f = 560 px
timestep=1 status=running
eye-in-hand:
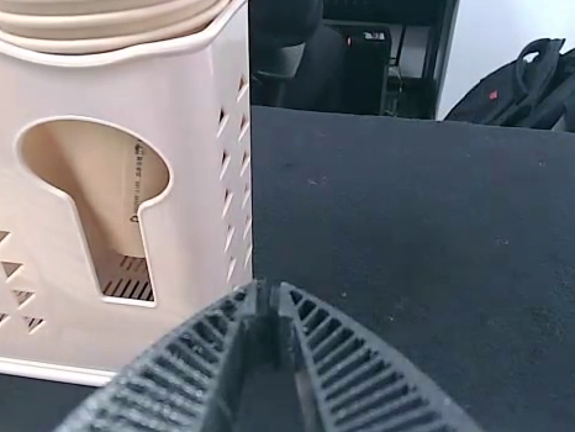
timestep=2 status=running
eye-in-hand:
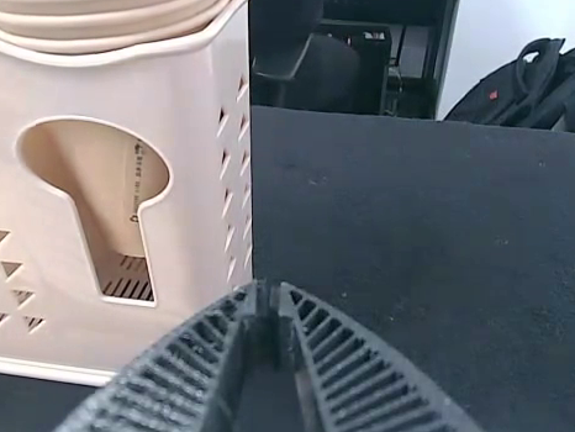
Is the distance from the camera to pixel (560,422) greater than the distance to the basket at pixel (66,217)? Yes.
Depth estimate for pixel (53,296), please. The depth is 228 millimeters.
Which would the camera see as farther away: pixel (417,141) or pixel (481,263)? I think pixel (417,141).
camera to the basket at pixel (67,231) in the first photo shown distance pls I'd estimate 204 millimeters.
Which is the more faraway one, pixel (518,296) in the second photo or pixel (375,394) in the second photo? That would be pixel (518,296) in the second photo.
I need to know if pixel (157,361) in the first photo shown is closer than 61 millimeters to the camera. No.
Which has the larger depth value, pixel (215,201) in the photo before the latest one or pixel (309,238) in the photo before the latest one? Pixel (309,238) in the photo before the latest one is the more distant one.
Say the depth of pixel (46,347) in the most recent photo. Roughly 251 millimeters from the viewpoint.
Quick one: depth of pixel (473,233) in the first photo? The depth is 332 millimeters.
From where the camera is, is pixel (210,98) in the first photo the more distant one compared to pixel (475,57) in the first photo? No.
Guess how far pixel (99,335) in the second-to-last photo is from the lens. Depth: 241 millimeters.
